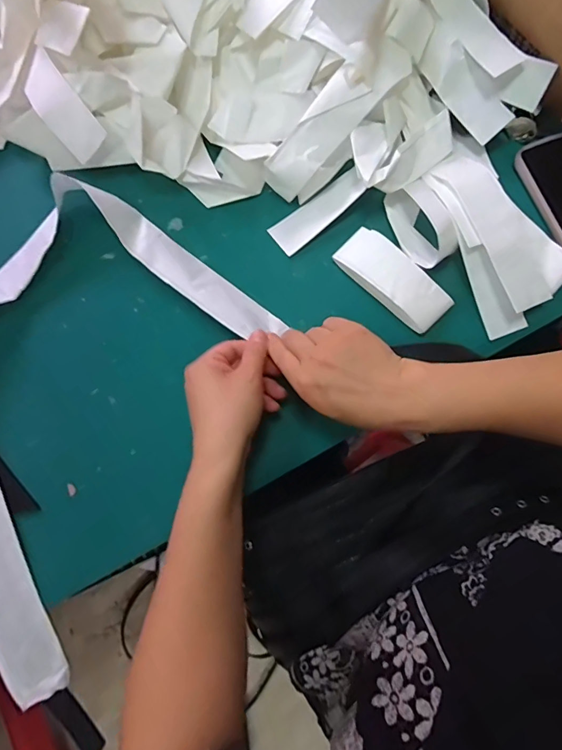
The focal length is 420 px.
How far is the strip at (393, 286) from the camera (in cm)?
41.7
